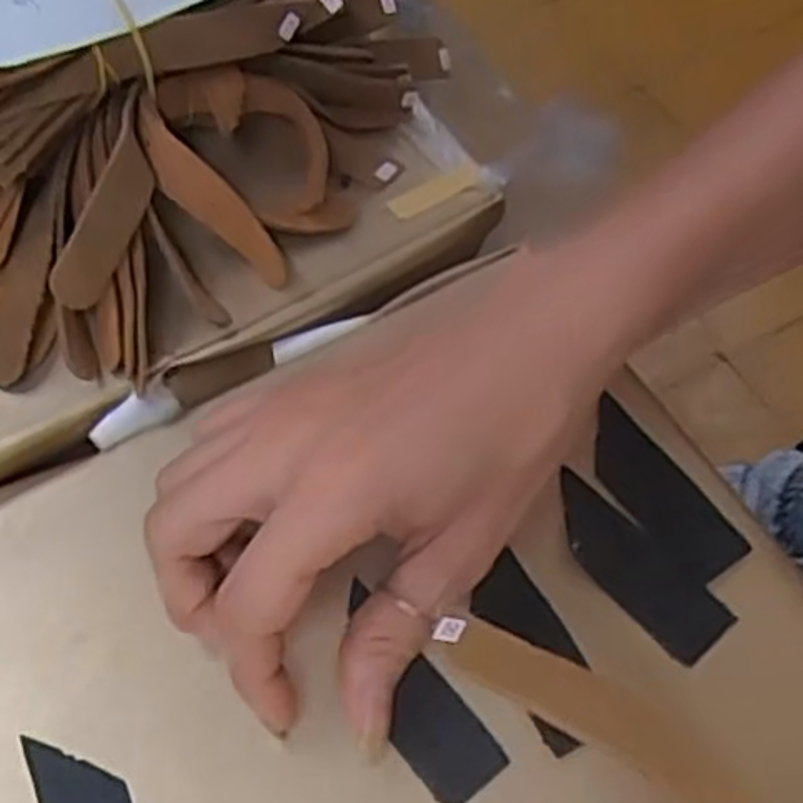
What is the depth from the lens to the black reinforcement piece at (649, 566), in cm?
30.7
